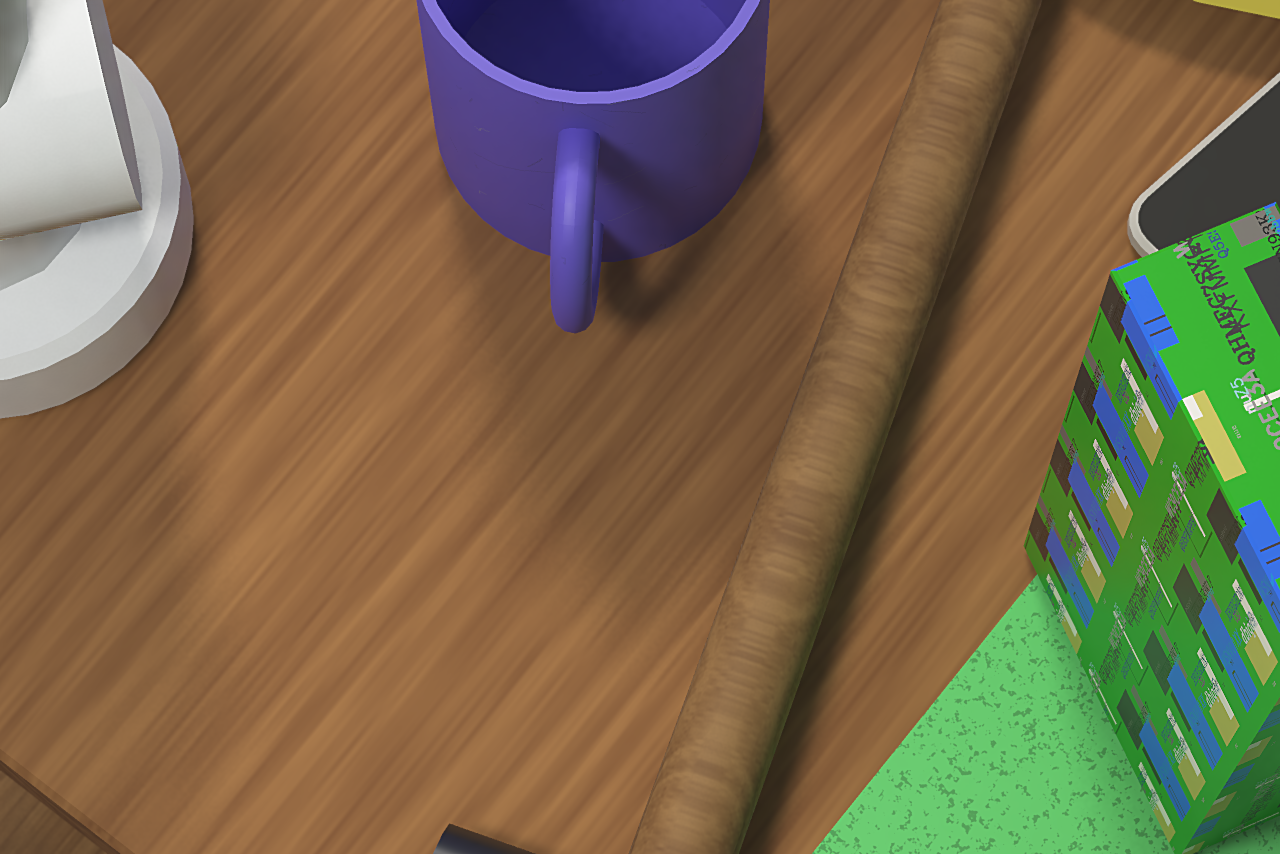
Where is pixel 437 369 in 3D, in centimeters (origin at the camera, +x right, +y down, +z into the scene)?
(-5.2, -1.5, 94.1)

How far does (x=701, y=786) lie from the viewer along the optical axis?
0.879 metres

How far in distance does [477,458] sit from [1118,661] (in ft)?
0.566

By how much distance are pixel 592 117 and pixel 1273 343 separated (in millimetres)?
195

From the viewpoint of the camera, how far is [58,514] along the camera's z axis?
0.929 m

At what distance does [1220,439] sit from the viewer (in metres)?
0.731

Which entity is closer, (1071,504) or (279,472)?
(1071,504)

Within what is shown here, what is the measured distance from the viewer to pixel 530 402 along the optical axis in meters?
0.938

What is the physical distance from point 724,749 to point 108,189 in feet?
0.646

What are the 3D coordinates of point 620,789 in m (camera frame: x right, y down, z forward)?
(-0.005, 0.089, 0.905)

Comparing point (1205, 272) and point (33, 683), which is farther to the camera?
point (33, 683)

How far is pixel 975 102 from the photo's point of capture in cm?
93.7

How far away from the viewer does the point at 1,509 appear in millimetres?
930

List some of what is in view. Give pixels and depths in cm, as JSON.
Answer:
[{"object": "mug", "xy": [595, 141], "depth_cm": 86.9}]

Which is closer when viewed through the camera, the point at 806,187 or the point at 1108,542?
the point at 1108,542

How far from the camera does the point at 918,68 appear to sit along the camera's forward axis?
0.946 m

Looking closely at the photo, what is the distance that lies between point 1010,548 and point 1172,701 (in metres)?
0.097

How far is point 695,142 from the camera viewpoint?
2.941ft
